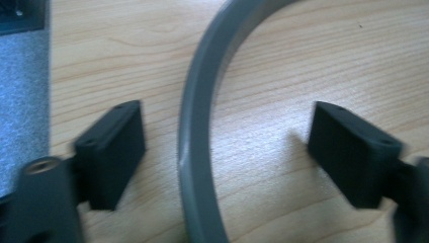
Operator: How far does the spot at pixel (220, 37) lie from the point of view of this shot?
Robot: 99 millimetres.
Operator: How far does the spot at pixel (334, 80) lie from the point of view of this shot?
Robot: 118 millimetres.
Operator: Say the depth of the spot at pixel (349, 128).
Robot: 70 millimetres.
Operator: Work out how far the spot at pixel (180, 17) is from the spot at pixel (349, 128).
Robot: 111 millimetres.
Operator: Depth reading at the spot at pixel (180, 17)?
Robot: 134 millimetres.
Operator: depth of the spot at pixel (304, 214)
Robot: 91 millimetres.
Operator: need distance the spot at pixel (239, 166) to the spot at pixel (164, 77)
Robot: 60 millimetres.
